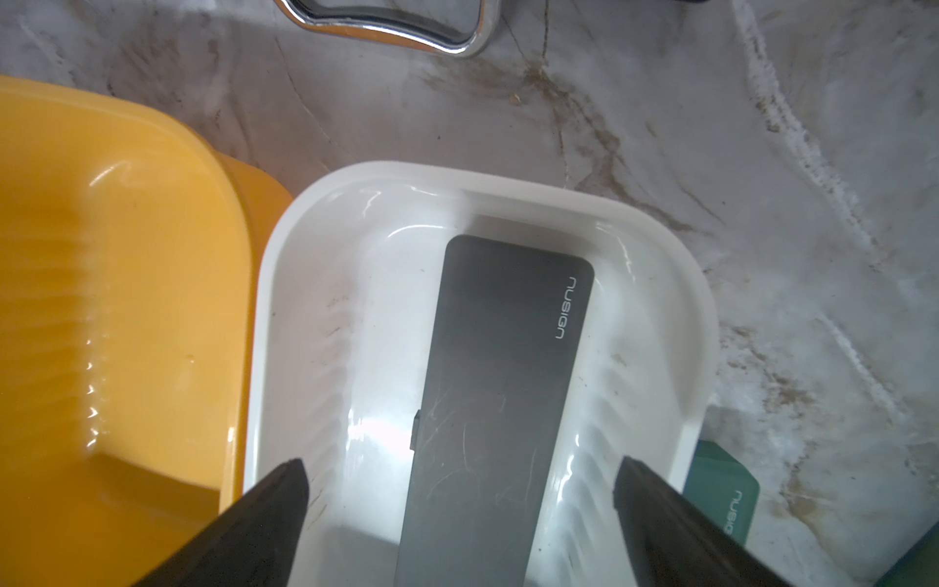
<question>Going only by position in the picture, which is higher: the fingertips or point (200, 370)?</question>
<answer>point (200, 370)</answer>
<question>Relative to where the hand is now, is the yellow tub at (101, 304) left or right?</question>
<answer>left</answer>
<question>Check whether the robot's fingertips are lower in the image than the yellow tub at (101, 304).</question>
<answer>yes</answer>
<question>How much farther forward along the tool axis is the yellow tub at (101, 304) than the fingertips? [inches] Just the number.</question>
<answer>4.4</answer>
